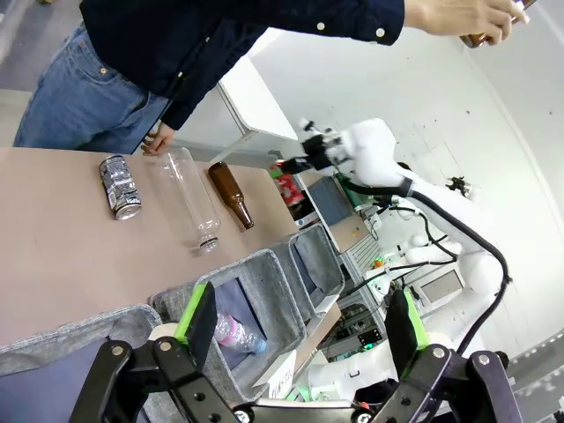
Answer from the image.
### Find the distance between the dark can located at <119, 187> and the camera. Report lengths in centimetres. Digits only.
51.7

### Ranking the spot at <64, 60> and the spot at <500, 118> by distance from the camera, which comes out farther?
spot at <500, 118>

### Work out how far the spot at <290, 278> is from the dark can located at <119, 187>. Report lengths in centimetres. Digits only.
44.9

### The spot at <555, 149>: more than 500 cm from the lens or not? True or false?
False.

